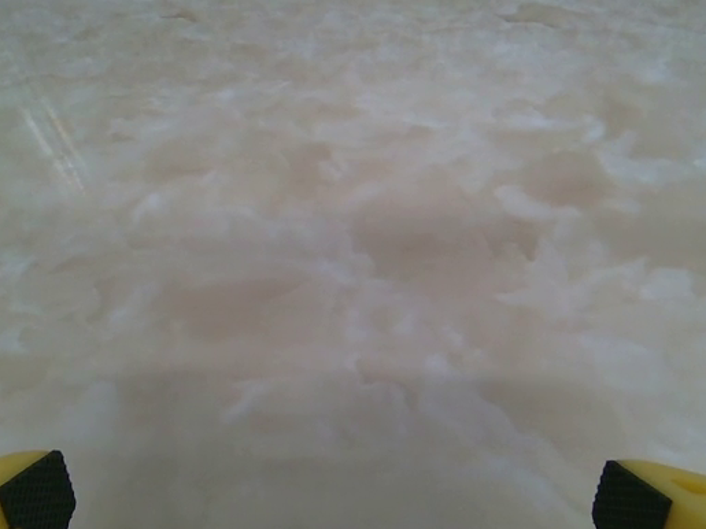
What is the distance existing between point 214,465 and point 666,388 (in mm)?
142

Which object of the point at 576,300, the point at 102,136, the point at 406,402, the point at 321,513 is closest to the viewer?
the point at 321,513

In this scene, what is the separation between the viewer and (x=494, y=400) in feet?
0.554

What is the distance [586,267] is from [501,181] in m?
0.054

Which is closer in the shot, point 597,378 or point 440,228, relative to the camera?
point 597,378

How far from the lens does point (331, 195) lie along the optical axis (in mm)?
232

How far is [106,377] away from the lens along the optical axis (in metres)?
0.178

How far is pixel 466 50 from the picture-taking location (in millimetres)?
304

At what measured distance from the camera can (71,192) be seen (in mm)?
240

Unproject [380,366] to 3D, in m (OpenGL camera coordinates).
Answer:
(0.009, -0.034, -0.178)

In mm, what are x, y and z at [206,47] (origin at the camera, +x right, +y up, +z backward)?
(-87, 129, -320)

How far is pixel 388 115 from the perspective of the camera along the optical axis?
26.8 cm

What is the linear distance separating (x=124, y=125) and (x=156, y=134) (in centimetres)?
2.2

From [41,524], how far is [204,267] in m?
0.132

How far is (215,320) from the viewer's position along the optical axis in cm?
19.2

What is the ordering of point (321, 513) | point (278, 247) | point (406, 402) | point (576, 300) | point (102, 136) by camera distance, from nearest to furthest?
point (321, 513), point (406, 402), point (576, 300), point (278, 247), point (102, 136)

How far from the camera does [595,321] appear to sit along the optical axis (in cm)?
18.7

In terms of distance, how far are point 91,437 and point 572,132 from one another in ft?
0.770

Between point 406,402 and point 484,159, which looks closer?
point 406,402

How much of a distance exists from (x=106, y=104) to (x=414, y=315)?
208mm

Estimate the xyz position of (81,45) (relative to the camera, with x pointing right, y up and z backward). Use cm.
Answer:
(-16.8, 13.5, -32.8)

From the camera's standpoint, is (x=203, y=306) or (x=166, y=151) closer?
(x=203, y=306)

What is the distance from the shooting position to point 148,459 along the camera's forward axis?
0.159 meters
